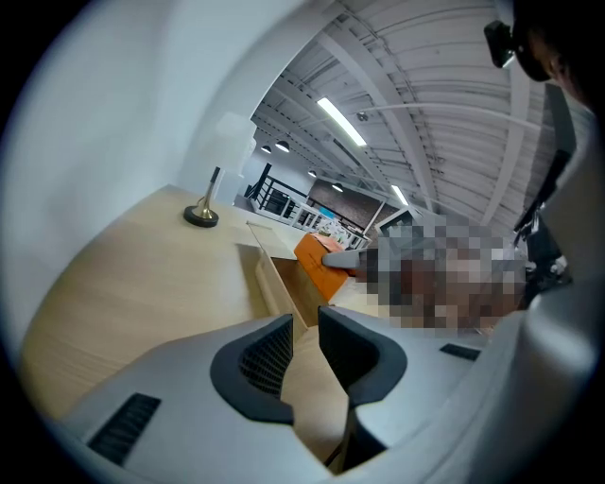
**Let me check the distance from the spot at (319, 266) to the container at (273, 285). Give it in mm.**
approx 107 millimetres

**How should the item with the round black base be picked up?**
Grip it gently by its upright stem and lift it straight up so it doesn't tip over.

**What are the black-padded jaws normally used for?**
They are used to grasp and hold objects.

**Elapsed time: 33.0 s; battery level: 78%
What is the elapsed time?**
33.0 s

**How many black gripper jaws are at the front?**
There are two black gripper jaws.

